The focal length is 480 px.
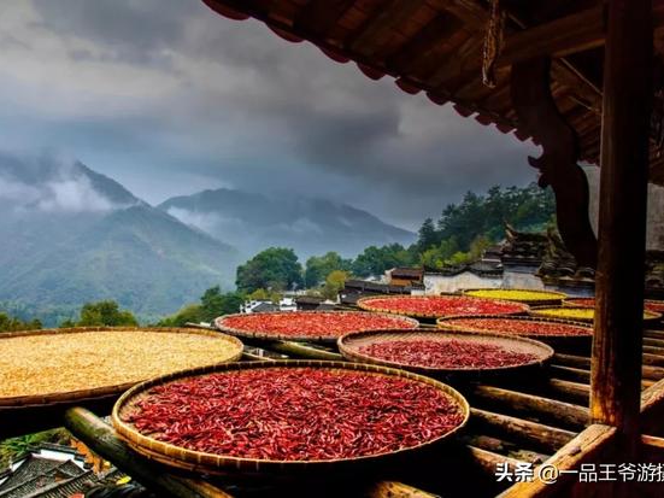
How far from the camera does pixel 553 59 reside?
292 cm

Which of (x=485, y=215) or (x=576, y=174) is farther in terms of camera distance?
(x=485, y=215)

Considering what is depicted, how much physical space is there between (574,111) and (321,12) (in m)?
4.17

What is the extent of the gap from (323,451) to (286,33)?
2.14 m

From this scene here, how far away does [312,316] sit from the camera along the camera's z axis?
19.1 feet

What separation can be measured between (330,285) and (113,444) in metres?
73.1

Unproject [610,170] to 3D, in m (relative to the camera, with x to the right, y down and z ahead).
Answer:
(1.34, -0.38, 2.28)

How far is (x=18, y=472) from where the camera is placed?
33.3m

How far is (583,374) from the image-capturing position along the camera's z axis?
3.51 m

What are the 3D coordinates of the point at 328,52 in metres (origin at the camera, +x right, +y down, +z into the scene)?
(-0.02, -1.19, 2.91)

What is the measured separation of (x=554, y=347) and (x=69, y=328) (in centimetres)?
460

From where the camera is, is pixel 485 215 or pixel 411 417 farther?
pixel 485 215

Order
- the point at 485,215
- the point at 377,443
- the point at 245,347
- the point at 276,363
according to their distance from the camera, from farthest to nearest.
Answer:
the point at 485,215
the point at 245,347
the point at 276,363
the point at 377,443

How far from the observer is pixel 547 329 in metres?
4.96

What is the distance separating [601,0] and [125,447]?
3107 mm

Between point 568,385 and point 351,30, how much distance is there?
8.73ft

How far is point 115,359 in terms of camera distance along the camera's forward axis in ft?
11.7

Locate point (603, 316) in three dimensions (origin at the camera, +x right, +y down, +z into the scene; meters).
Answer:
(1.35, 0.34, 2.35)

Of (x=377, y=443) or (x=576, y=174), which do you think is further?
(x=576, y=174)

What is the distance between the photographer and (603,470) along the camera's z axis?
7.37 feet

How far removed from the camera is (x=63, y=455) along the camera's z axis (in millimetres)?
35976

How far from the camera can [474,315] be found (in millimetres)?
5575

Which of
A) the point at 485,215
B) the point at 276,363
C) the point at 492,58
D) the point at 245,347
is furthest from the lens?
the point at 485,215
